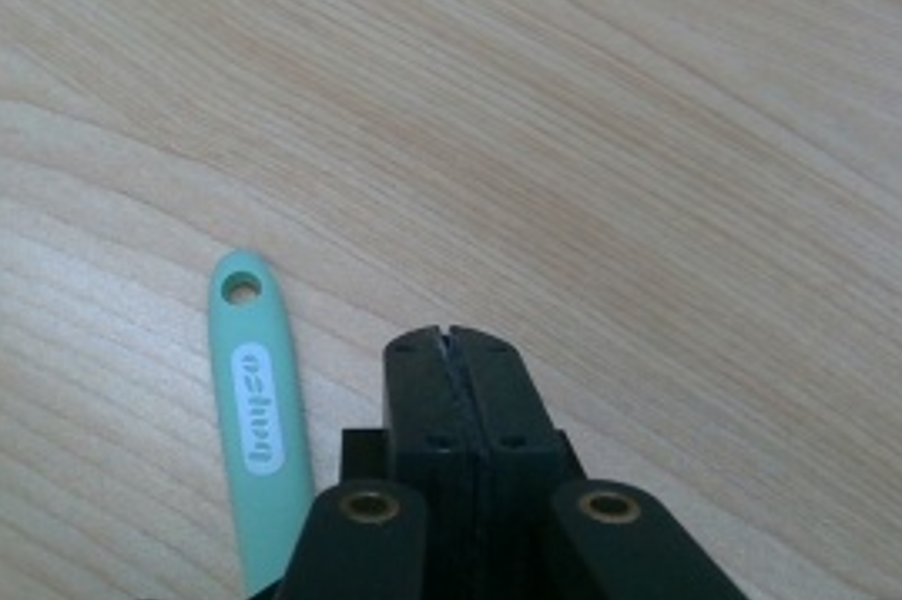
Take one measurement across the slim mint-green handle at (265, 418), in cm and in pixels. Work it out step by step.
Real size ≈ 1.5 cm
Edges: (218, 425), (304, 414)
Size in the image = √((304 − 218)² + (425 − 414)²) = 87 px
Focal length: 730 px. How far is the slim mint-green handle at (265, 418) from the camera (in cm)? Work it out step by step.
Distance = focal length × real size / size in the image = 730 × 1.5 / 87 = 12.6 cm
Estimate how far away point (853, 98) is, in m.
0.16
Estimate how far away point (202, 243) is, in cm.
14.4
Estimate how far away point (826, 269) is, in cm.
14.4
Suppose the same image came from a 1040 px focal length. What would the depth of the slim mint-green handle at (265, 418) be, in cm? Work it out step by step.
Distance = focal length × real size / size in the image = 1040 × 1.5 / 87 = 17.9 cm
